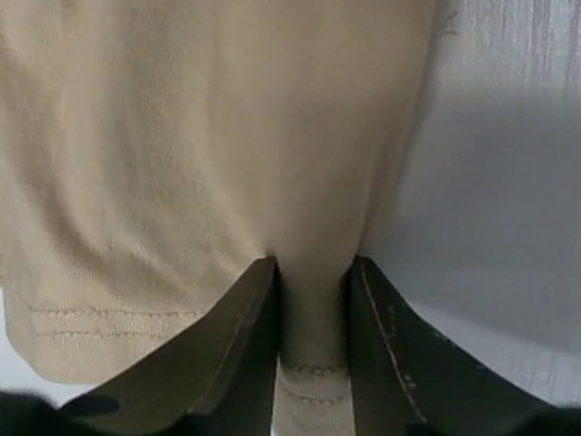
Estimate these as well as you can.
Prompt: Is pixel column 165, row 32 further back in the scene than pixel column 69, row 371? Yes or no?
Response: no

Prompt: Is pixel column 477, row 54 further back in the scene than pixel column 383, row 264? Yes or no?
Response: no

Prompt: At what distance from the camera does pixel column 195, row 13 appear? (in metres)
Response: 0.143

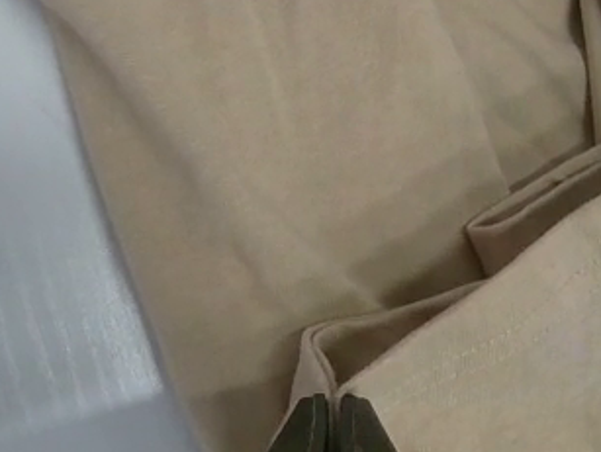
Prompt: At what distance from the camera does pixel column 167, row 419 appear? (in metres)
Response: 0.169

